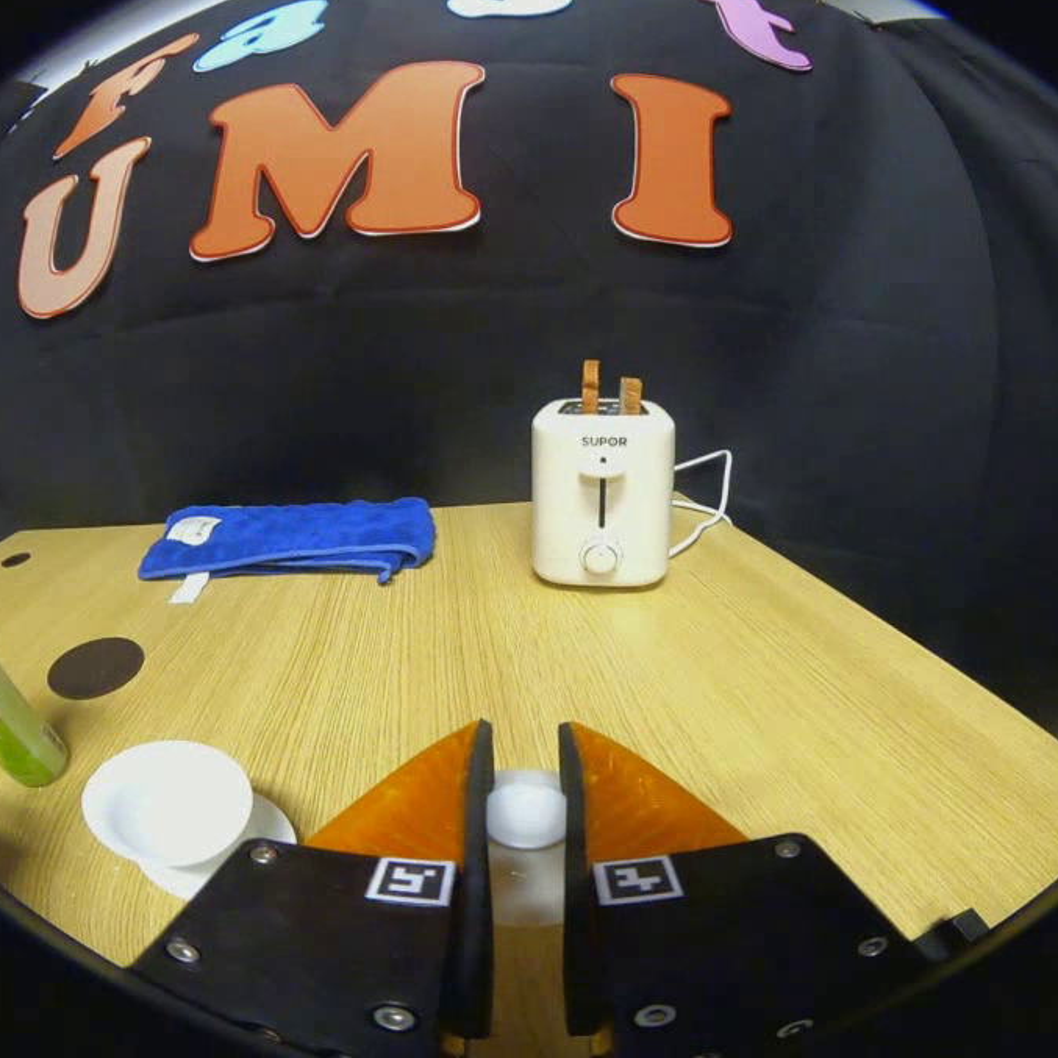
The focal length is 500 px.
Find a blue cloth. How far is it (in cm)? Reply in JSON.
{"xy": [358, 536], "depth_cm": 54.3}
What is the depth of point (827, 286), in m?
0.54
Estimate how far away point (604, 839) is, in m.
0.08
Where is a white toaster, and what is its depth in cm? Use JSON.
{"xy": [600, 466], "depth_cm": 40.8}
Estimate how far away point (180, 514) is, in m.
0.61
